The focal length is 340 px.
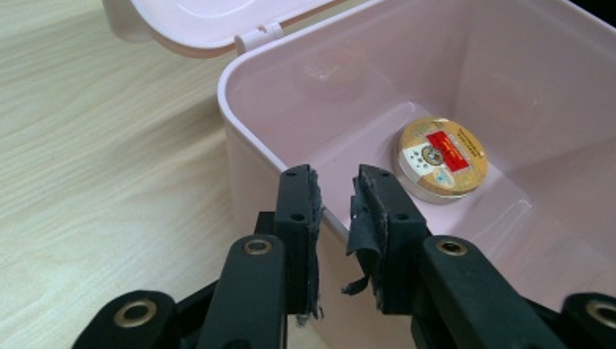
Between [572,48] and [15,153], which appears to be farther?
[15,153]

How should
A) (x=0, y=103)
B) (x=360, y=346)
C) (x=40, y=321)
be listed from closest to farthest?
(x=360, y=346)
(x=40, y=321)
(x=0, y=103)

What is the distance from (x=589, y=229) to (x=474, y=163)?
0.311 feet

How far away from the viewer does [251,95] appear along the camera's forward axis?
0.501 ft

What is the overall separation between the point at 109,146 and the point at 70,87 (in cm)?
6.9

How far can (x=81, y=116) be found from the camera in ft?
0.853

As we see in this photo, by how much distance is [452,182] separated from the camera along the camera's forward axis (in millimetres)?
249

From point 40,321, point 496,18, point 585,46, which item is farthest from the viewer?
point 496,18

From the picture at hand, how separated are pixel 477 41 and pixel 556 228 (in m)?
0.158

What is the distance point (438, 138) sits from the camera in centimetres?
26.9

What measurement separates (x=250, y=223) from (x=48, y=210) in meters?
0.143

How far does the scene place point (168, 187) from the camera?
0.240 metres

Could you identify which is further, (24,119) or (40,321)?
(24,119)

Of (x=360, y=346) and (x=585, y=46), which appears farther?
(x=585, y=46)

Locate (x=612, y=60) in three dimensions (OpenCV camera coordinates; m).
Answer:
(0.178, -0.066, 0.201)

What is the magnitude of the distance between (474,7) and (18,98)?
13.48 inches

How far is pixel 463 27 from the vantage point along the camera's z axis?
249 millimetres

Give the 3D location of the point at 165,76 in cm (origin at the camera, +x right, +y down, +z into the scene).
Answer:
(-12.3, -8.4, 29.4)

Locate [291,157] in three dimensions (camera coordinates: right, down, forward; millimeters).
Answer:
(-12, -12, 239)

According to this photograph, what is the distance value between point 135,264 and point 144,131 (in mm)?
104

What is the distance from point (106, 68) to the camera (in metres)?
0.288

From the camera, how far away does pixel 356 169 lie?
26.9 cm

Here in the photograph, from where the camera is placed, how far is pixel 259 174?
0.383 feet
